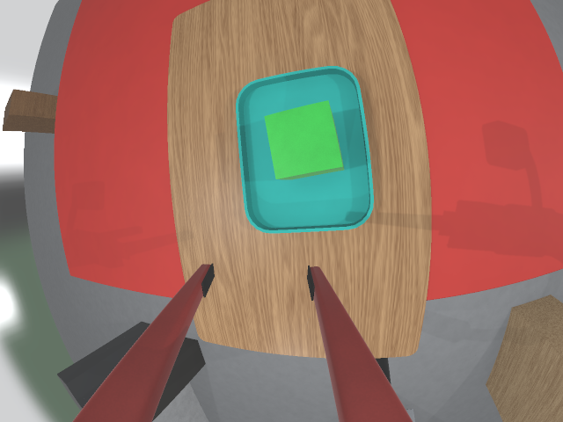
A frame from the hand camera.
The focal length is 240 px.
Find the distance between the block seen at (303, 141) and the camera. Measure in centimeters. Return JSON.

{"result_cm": 20.0}

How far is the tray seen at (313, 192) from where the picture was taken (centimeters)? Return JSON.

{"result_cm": 26.3}

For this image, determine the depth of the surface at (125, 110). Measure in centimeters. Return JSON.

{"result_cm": 34.1}

